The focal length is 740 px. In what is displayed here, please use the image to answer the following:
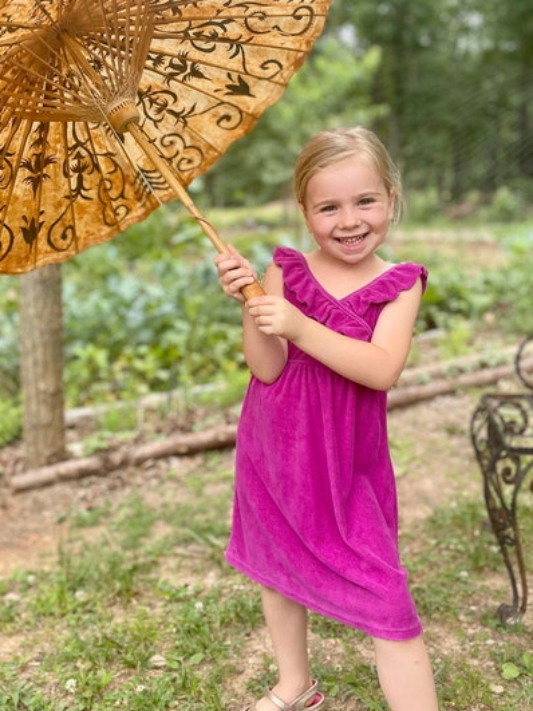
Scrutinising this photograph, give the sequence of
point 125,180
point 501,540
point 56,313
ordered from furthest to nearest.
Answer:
1. point 56,313
2. point 501,540
3. point 125,180

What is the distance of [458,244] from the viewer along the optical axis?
10134 millimetres

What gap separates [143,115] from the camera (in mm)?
2089

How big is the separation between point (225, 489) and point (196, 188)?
156 inches

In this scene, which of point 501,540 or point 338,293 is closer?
point 338,293

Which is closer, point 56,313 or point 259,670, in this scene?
point 259,670

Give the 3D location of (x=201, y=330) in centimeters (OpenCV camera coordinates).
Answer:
(-46, -18, 523)

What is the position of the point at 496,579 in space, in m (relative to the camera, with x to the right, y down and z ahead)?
(0.86, 0.83, 2.90)

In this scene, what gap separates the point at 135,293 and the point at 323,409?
12.8 feet

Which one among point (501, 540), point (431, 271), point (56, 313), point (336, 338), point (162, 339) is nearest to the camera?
point (336, 338)

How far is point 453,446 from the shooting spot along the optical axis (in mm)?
4104

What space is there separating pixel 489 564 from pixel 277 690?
46.2 inches

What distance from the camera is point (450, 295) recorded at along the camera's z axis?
651 cm

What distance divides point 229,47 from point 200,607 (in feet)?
6.31

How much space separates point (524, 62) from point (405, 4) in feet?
14.6

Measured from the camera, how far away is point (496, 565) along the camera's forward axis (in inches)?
117

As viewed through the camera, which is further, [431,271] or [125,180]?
[431,271]

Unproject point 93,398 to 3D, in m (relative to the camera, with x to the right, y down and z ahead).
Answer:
(-1.17, 0.29, 4.94)

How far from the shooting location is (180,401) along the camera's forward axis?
15.2ft

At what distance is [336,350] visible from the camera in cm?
162

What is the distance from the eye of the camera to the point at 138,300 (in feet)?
17.7

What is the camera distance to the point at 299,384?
1750 mm

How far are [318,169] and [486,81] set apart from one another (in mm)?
20080
